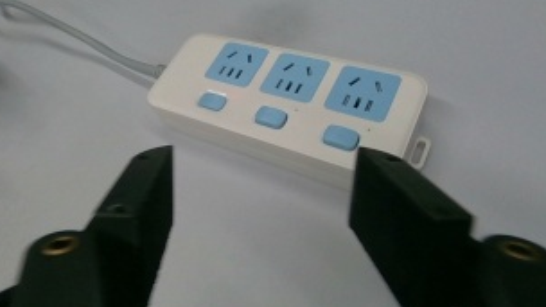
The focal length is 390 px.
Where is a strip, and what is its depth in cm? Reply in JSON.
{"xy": [288, 106], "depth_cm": 22.9}
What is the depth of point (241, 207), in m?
0.234
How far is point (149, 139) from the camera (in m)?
0.284
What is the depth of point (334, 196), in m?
0.221
